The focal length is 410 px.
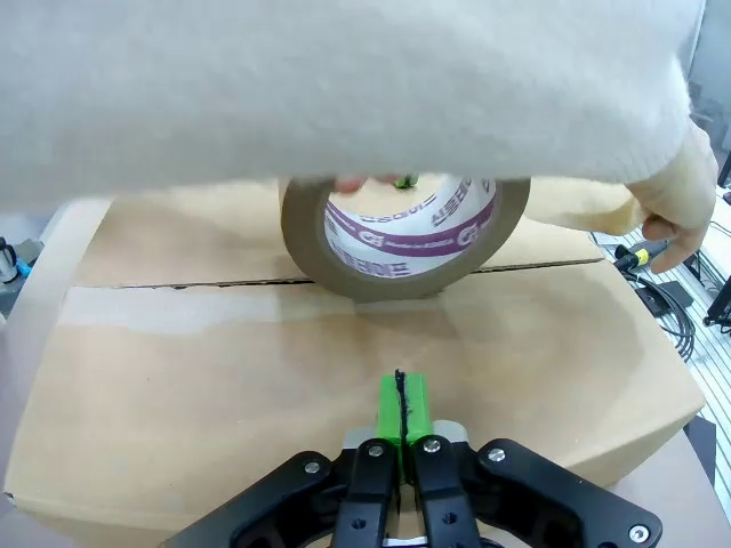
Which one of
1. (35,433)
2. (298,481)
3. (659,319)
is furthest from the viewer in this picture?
(659,319)

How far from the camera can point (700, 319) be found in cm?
59.1

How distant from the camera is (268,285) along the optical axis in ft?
0.669

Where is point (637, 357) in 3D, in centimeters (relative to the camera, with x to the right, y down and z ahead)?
(15.3, 4.4, 19.1)

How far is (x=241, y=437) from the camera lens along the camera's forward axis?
13.9cm

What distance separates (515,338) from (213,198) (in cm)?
21.4

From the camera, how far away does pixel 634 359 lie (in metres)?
0.190

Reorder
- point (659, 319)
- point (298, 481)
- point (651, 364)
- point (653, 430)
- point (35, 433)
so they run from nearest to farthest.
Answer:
point (298, 481) → point (35, 433) → point (653, 430) → point (651, 364) → point (659, 319)

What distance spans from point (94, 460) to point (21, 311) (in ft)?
0.950

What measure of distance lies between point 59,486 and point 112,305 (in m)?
0.097

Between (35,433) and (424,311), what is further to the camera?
(424,311)

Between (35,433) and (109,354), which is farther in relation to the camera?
(109,354)

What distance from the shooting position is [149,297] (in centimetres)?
18.5

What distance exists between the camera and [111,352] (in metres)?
0.165

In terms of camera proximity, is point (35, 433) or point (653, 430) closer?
point (35, 433)

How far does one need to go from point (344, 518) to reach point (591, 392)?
0.148m

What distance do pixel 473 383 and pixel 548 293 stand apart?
8.5 cm

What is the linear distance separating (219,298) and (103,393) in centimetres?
7.2

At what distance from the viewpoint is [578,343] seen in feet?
0.639

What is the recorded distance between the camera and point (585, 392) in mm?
171

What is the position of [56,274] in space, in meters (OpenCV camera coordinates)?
(-0.314, -0.004, 0.344)

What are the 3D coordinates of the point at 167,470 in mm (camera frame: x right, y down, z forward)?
(-72, 71, 129)

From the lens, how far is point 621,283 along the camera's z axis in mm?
238
